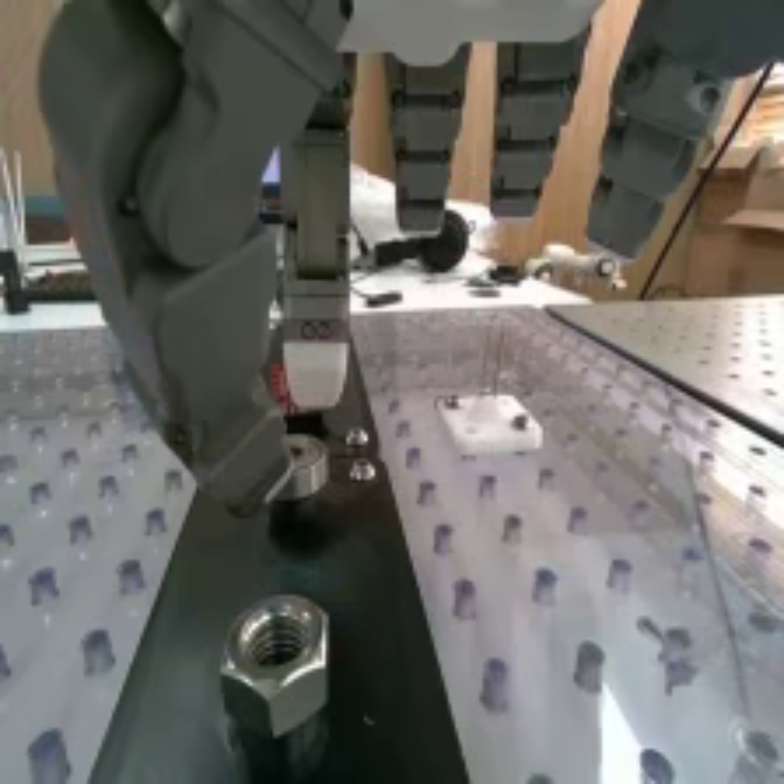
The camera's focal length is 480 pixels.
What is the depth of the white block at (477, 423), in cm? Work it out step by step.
Physical span: about 4.0 cm
Endpoints: (446, 423), (537, 423)
Span in the image = 537 - 446 = 91 px
Distance from the camera = focal length * physical span / span in the image = 480 * 4.0 / 91 = 21.1 cm
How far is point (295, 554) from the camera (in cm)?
13.7
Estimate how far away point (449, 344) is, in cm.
34.0
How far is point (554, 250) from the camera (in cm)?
249.4
